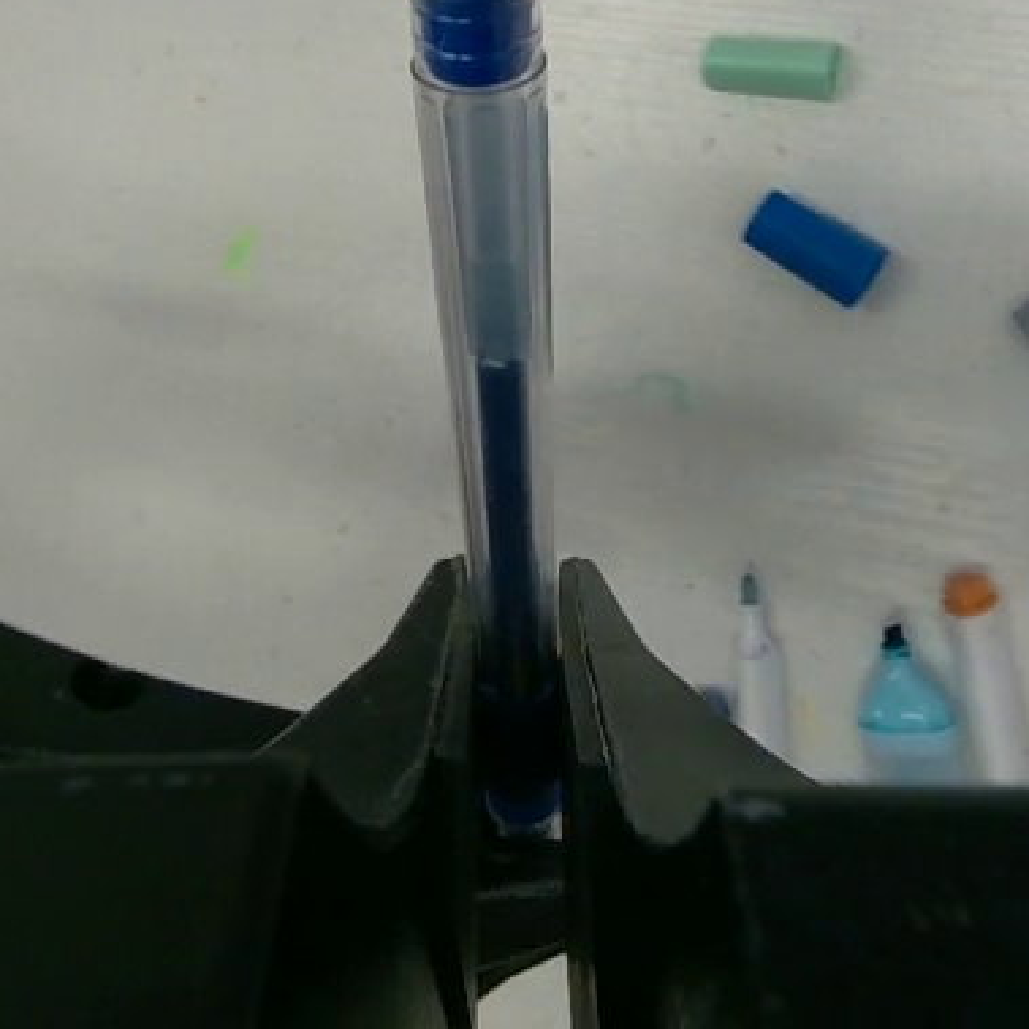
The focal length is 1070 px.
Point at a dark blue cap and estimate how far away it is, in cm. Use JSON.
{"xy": [832, 256], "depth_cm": 24.2}
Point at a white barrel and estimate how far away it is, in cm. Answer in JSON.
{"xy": [984, 650], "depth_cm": 24.7}
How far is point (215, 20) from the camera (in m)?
0.316
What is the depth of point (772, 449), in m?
0.270
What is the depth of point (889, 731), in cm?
25.8
